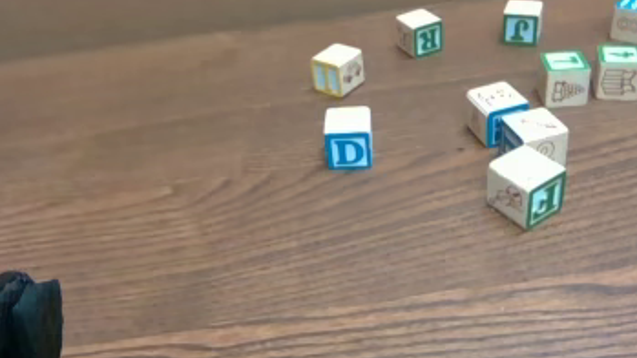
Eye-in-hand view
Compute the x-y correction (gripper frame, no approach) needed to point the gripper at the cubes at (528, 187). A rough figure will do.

Right: 11 centimeters / down: 11 centimeters.

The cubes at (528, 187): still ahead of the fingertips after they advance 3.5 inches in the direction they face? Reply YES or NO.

YES.

